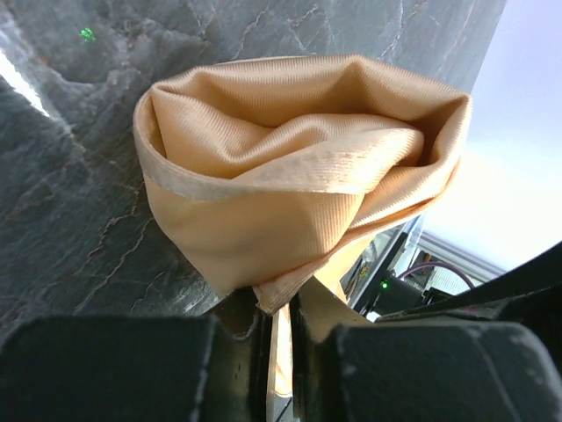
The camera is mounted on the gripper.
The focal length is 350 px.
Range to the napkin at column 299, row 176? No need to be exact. 0.07 meters
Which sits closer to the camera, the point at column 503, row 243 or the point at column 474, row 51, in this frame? The point at column 474, row 51
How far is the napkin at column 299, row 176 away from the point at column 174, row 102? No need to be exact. 0.03 meters
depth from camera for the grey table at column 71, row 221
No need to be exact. 0.07 meters
